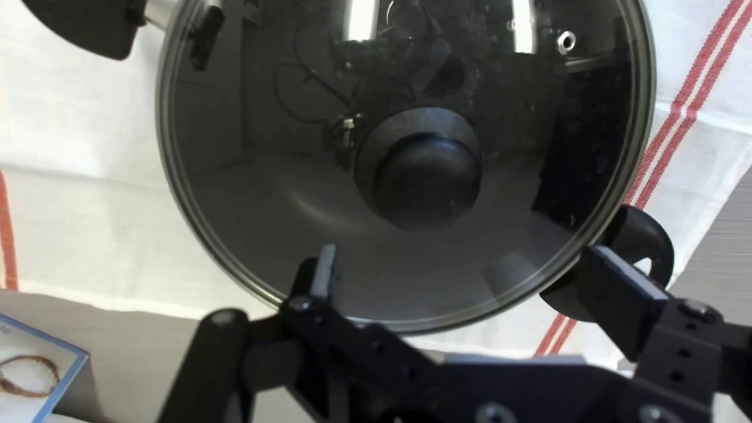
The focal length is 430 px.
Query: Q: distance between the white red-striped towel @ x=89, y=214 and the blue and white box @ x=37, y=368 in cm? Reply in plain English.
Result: ~15.4 cm
